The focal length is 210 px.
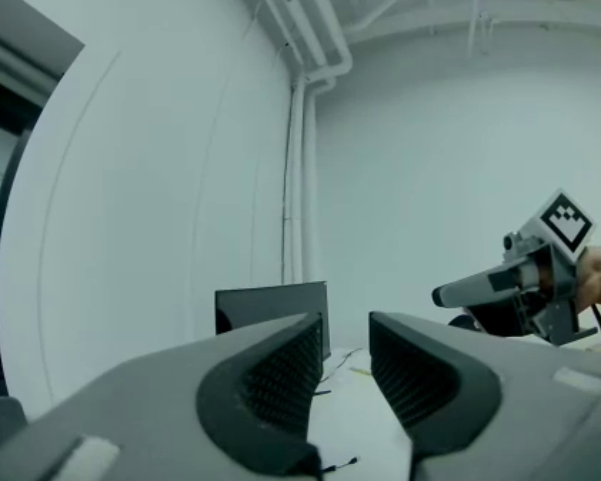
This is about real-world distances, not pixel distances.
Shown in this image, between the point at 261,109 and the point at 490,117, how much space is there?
1.587 meters

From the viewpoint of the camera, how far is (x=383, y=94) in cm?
138.9

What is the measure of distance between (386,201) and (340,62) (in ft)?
3.843

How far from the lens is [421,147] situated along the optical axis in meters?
1.218

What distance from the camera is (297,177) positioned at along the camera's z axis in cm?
127.8

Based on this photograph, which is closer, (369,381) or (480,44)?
(369,381)

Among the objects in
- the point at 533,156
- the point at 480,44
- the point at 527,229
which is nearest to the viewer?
the point at 527,229

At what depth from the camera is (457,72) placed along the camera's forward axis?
44.37 inches

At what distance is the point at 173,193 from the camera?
2.250 feet

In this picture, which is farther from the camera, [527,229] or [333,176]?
[333,176]

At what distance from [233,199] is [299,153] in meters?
0.600

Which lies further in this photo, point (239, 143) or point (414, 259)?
point (414, 259)

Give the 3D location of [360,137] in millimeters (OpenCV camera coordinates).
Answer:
(420, -759, 1422)

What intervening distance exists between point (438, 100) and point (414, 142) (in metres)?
0.444

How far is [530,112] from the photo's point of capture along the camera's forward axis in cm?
83.7

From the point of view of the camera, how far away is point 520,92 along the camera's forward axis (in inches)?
34.13

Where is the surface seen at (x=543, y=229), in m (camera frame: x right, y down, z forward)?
(0.234, -0.003, 0.128)

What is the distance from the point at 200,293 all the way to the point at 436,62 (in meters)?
2.289

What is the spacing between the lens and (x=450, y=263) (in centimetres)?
108.7

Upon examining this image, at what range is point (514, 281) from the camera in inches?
5.73

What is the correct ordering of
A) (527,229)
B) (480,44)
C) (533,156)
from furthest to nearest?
(480,44), (533,156), (527,229)

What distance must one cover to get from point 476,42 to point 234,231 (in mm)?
2518

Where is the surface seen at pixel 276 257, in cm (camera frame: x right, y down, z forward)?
(-12.9, 9.1, 116.7)
